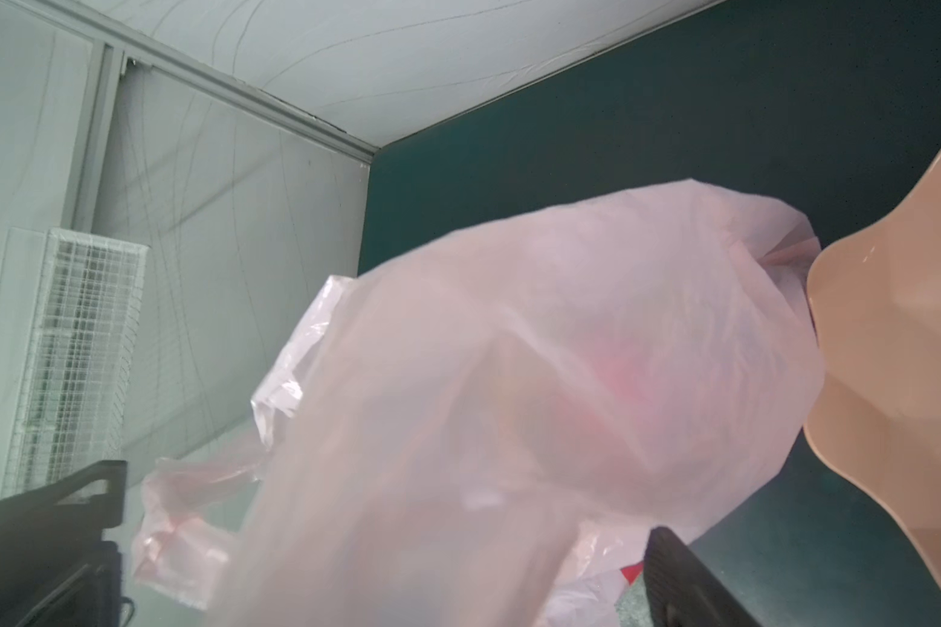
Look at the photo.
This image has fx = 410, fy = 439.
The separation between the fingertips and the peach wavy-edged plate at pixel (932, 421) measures 30.4 centimetres.
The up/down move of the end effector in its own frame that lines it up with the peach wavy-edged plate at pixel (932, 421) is 7.2 centimetres down.
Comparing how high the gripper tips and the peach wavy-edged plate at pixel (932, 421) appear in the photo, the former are lower.
